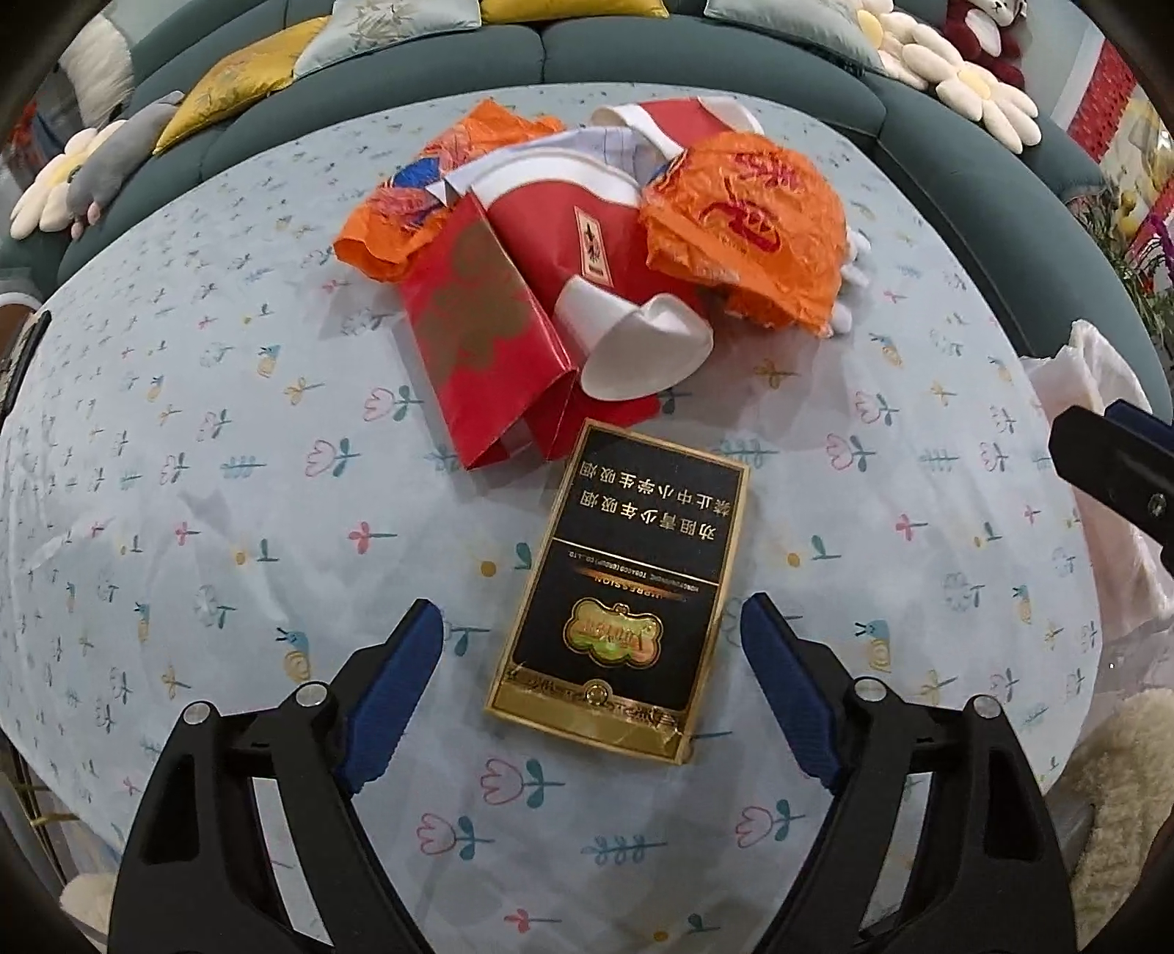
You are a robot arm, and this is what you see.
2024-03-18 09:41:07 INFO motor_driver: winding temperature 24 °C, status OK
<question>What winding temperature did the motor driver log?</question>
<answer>The logged winding temperature was 24 °C.</answer>
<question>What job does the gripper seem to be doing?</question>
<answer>Picking up items from a table, perhaps clearing rubbish</answer>
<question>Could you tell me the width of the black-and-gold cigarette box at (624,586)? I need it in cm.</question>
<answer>~5.2 centimetres.</answer>
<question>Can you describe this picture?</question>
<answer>A two-jawed gripper reaches over a table with a patterned cloth, where a black-and-gold box lies near a pile of crumpled orange wrappers and red and white packaging, with a green sofa behind.</answer>
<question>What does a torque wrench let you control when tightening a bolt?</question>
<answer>How much torque is applied</answer>
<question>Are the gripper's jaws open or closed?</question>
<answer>Open</answer>
